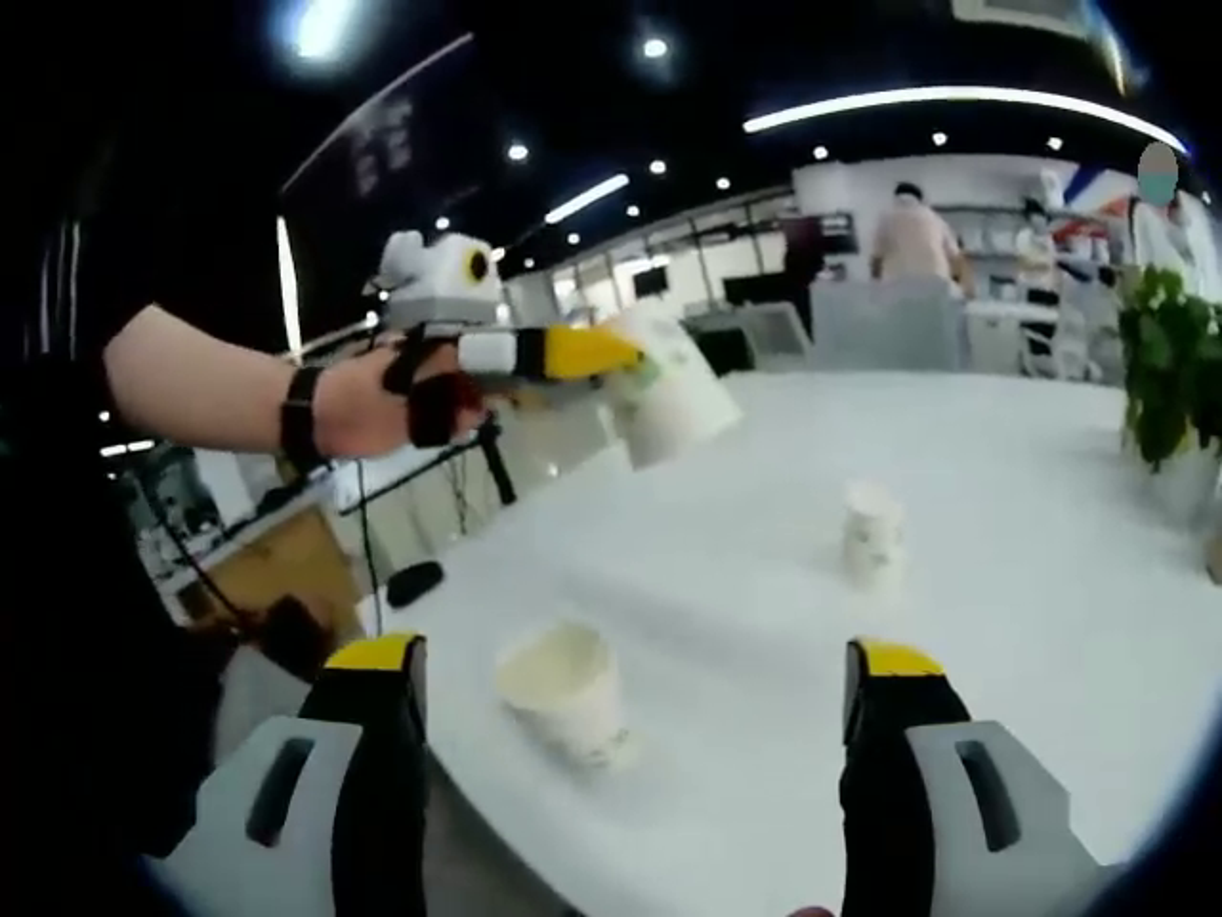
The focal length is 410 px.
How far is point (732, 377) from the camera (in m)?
1.236
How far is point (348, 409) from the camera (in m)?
0.218
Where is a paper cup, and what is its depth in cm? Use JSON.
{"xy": [673, 405], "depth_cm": 21.1}
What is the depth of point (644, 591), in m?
0.414
